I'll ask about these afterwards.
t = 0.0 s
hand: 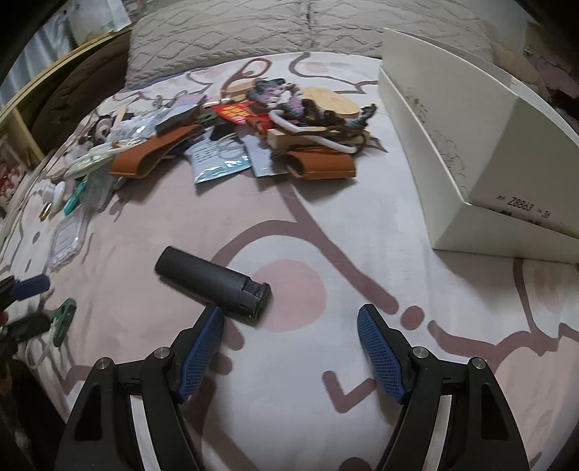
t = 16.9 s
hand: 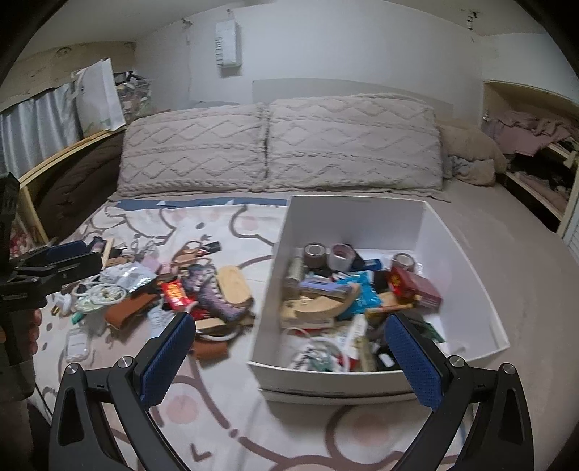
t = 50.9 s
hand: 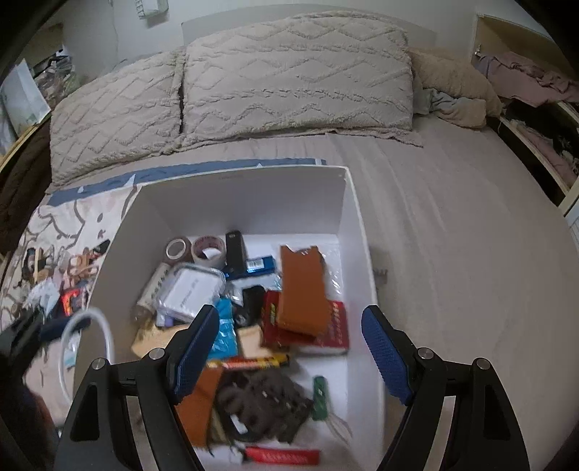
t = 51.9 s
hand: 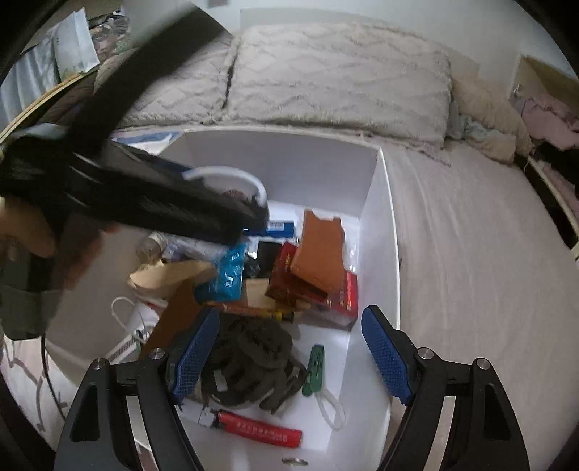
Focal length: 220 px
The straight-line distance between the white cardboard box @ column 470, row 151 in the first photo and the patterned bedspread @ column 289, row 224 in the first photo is 121 mm.
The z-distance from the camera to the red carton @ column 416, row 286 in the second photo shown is 285 mm.
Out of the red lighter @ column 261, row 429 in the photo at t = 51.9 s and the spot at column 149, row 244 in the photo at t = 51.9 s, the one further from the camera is the spot at column 149, row 244 in the photo at t = 51.9 s.
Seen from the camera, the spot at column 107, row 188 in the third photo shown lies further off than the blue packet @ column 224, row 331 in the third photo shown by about 185 mm.
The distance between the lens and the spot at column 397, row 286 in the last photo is 121 mm.
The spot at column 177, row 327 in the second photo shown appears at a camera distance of 90 mm.
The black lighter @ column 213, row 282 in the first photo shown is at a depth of 118 mm.
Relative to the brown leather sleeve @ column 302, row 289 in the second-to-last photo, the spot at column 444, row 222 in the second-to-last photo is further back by 118 mm.
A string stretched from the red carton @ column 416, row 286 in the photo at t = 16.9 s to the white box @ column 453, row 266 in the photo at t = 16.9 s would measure 67 mm.
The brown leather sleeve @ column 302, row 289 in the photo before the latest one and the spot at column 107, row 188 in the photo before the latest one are 532 mm apart.
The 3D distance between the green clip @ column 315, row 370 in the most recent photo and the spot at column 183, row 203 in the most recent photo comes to 169 mm.
